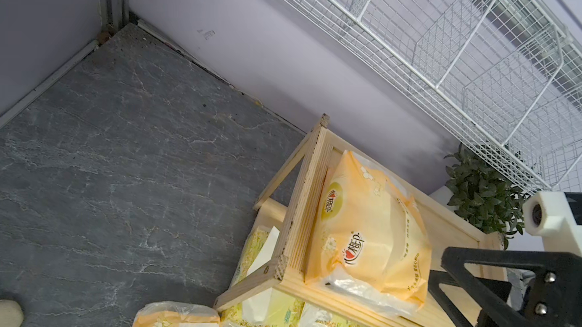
1. Is the orange-yellow tissue pack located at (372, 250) less than 26 centimeters wide from edge to edge?
yes
2. Which way, left or right, should the potted plant be dragged across the image to reach the orange-yellow tissue pack?
left
3. To get to the orange-yellow tissue pack, what vertical direction in the photo does the potted plant need to move in?
down
4. How does the potted plant compare with the orange-yellow tissue pack in distance from the camera? Answer farther or closer.
farther
